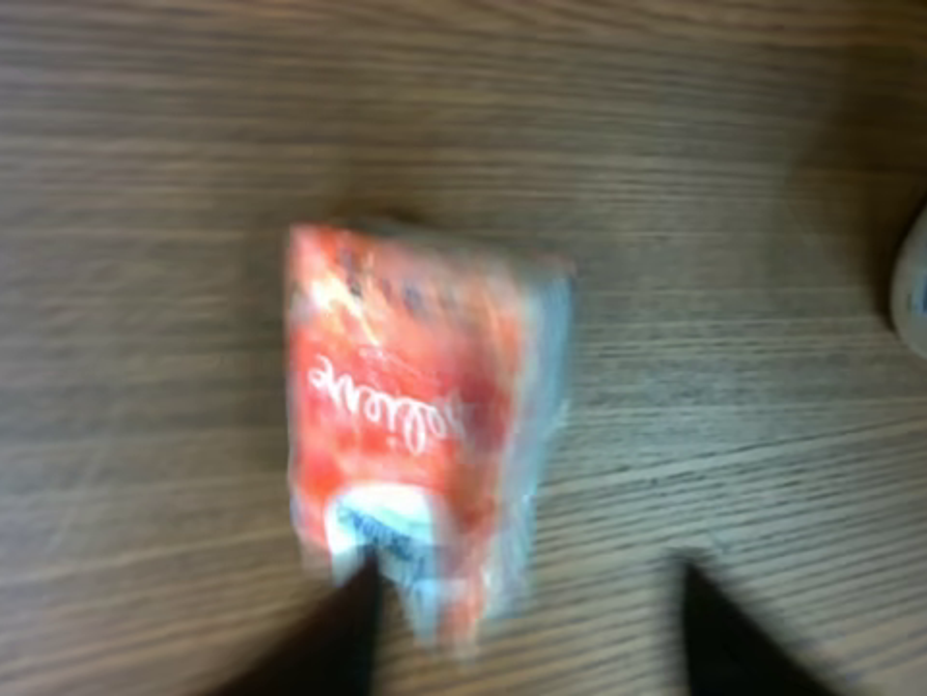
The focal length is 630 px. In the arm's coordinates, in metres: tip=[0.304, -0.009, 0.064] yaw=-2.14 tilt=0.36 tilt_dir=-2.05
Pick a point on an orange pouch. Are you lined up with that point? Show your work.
Orange pouch: pixel (427, 318)
Spot straight below the gripper: (429, 376)
Offset right in the image: about -0.011 m
Offset up in the image: about 0.037 m
Image right, in the arm's axes = (cos(yaw), sin(yaw)) = (cos(-2.14), sin(-2.14)) = (-0.539, -0.842)
Image up, in the arm's axes = (-sin(yaw), cos(yaw)) = (0.842, -0.539)
Move = offset right * image right + offset up * image up = -0.011 * (-0.539, -0.842) + 0.037 * (0.842, -0.539) = (0.037, -0.011) m
New position = tip + move = (0.304, -0.009) + (0.037, -0.011) = (0.341, -0.020) m
Distance to move = sqrt(0.037^2 + (-0.011)^2) = 0.039 m
Lined up (within 0.02 m)? 0.039 >= 0.02, so no
